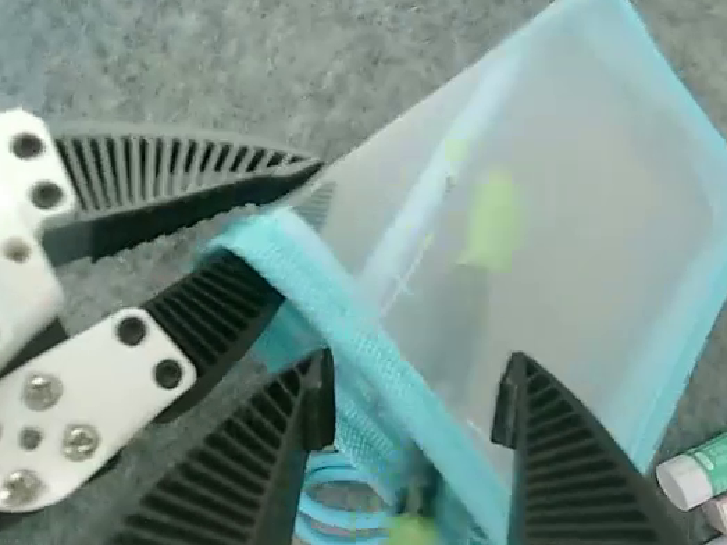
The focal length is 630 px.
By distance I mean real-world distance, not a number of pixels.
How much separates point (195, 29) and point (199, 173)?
14.0 centimetres

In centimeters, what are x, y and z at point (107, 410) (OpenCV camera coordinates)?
(-4.7, 2.6, 11.9)

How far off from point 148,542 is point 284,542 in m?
0.024

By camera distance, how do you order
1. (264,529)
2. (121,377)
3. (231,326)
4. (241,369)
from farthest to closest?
(241,369)
(231,326)
(121,377)
(264,529)

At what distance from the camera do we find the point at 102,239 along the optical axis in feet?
0.492

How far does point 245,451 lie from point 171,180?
0.079 m

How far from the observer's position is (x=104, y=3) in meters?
0.267

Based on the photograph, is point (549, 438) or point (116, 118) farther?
point (116, 118)

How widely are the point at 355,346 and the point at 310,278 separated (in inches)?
0.78

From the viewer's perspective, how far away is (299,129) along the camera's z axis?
27.2 centimetres

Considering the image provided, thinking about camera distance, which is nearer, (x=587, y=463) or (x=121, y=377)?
(x=587, y=463)

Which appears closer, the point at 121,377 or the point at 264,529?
the point at 264,529

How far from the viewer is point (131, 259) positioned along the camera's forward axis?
0.851 feet

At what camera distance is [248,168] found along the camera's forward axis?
17.1 centimetres

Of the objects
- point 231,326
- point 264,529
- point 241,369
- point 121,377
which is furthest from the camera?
point 241,369

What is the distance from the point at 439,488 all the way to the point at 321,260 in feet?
0.216

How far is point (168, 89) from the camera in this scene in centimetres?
26.7

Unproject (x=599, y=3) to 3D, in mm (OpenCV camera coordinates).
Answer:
(103, -117, 270)

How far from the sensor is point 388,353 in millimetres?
152

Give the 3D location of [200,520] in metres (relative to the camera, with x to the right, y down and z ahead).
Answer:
(-0.022, 0.034, 0.087)

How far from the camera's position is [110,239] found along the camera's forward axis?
0.498 feet

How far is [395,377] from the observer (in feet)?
0.498
